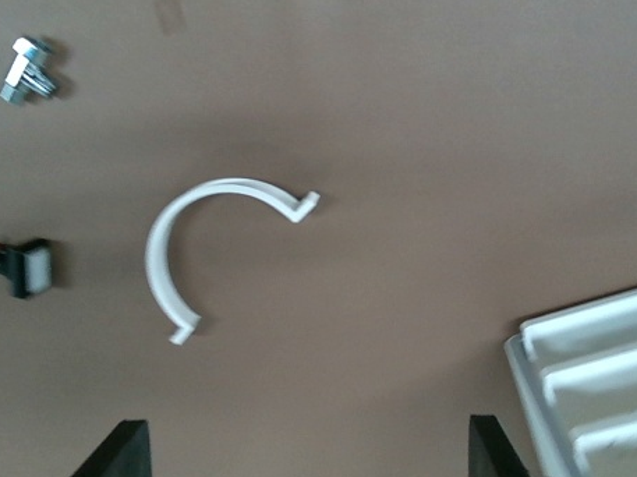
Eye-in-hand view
> How far back from the lens is the point at [388, 290]? Use a full sentence.
Along the camera's viewing axis, the point at [388, 290] is 51.3 cm out.
> Report the depth value at the clip at pixel [160, 251]. Use a full sentence.
The clip at pixel [160, 251] is at a depth of 51.0 cm.
> distance camera the point at [6, 347]
Use a full sentence.
From the look of it, the point at [6, 347] is 56.8 cm from the camera.
> Next: depth of the point at [389, 282] minus depth of the point at [406, 28]. Use a full sentence.
The front-to-back separation from the point at [406, 28] back to the point at [389, 282] is 7.7 cm.
> Please tell me the depth of the point at [304, 53] as seen from the camera. Use a full sentence.
In this image, the depth of the point at [304, 53] is roughly 44.8 cm.
